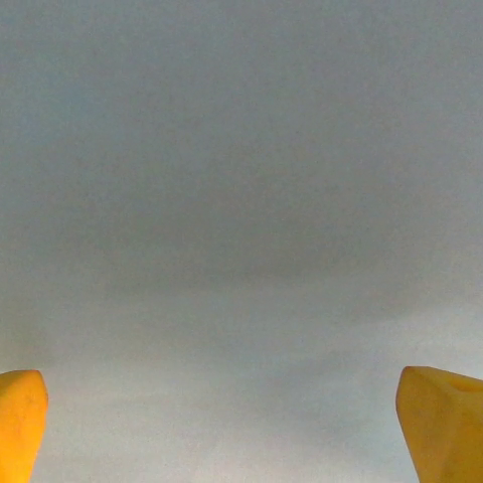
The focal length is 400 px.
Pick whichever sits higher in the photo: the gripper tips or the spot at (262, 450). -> the gripper tips
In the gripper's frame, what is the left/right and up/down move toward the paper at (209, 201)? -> left: 2 millimetres, up: 42 millimetres
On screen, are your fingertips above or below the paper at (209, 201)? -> below
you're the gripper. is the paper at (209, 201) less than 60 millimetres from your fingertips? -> yes
